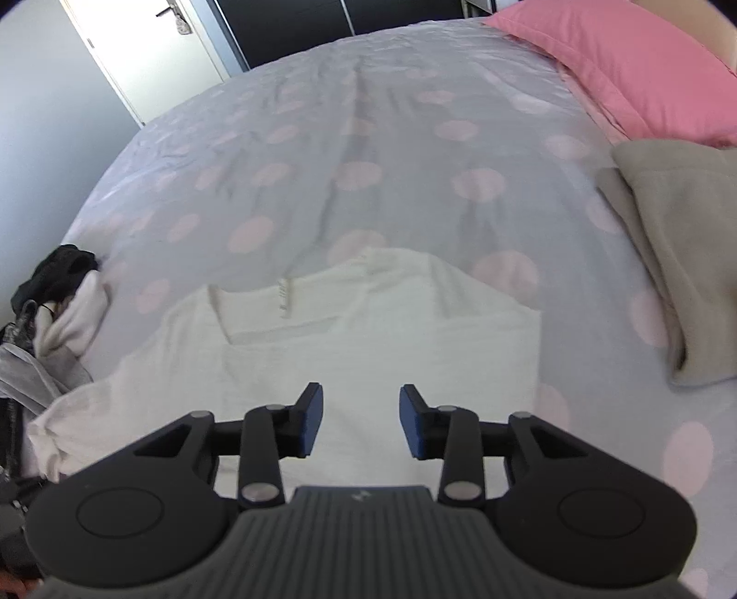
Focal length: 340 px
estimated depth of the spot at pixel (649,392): 0.23 metres
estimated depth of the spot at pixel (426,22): 0.92 metres
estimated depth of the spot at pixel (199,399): 0.35 metres
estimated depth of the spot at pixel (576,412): 0.25 metres
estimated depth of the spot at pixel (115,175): 0.91 metres
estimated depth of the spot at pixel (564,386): 0.26 metres
